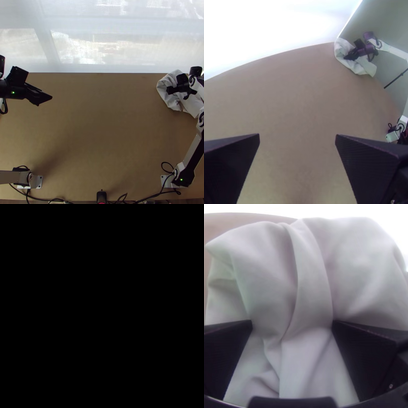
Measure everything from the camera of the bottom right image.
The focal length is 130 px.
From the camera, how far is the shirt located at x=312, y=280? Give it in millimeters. approximately 85 millimetres
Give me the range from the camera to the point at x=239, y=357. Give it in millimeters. approximately 80 millimetres
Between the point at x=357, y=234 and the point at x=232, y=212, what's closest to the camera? the point at x=357, y=234
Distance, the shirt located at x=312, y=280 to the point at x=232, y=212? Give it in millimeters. approximately 172 millimetres
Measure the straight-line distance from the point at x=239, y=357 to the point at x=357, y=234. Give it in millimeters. approximately 138 millimetres
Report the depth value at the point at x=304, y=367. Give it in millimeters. approximately 83 millimetres
